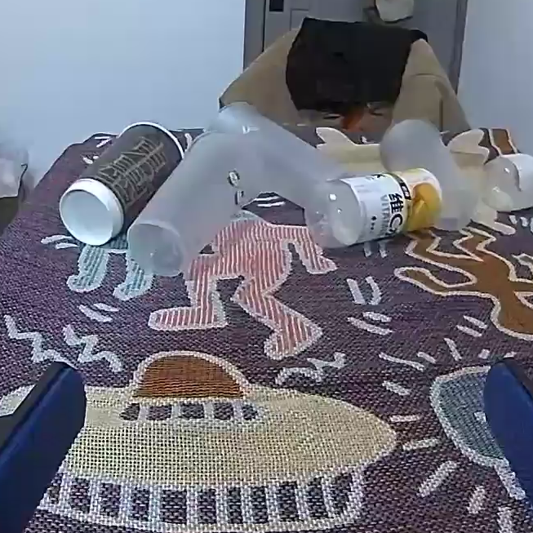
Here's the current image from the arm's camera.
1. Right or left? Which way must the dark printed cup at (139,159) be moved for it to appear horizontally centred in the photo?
right
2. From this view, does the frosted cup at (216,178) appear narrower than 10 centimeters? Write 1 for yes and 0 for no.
1
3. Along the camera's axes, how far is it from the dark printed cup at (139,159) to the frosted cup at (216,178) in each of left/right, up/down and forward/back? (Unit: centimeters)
right by 7.9 centimeters, down by 2.1 centimeters, back by 1.7 centimeters
